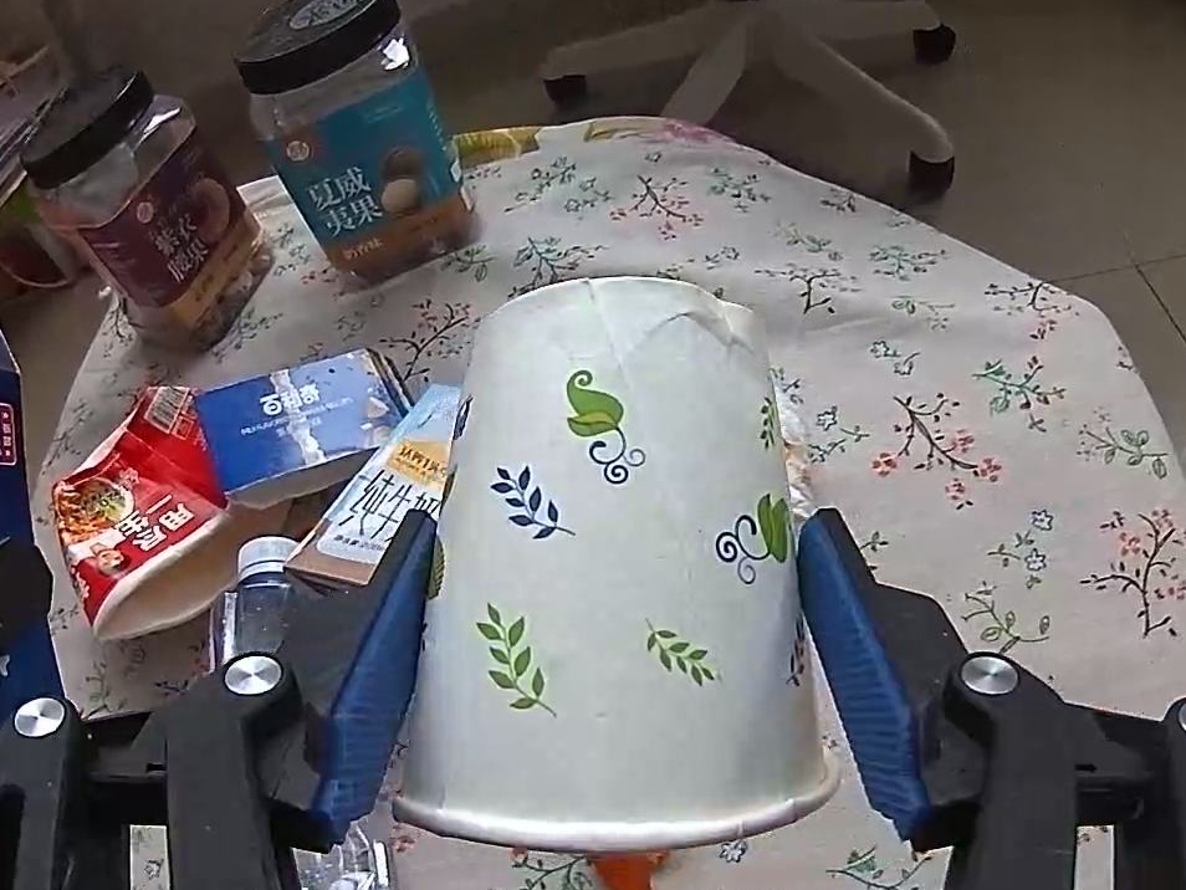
Quick check: width of the paper cup?
[A] 19.0 centimeters [B] 5.0 centimeters [C] 9.8 centimeters [D] 36.9 centimeters
B
Please give distance of the paper cup at column 615, row 668 from the blue box at column 291, row 431.
[A] 27.1 centimeters [B] 14.9 centimeters
A
Can you tell me whether the blue box at column 291, row 431 or the paper cup is closer to the camera?
[A] the blue box [B] the paper cup
B
